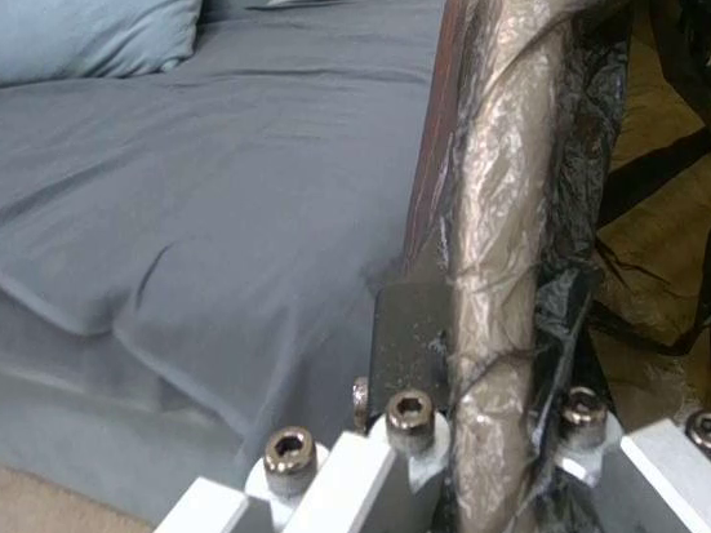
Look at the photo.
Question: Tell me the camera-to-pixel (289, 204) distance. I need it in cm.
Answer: The estimated depth of pixel (289, 204) from the camera is 58 centimeters.

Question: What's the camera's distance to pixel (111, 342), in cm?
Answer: Measured from the camera, pixel (111, 342) is 56 centimeters away.

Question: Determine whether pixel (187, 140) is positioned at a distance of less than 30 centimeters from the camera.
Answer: No

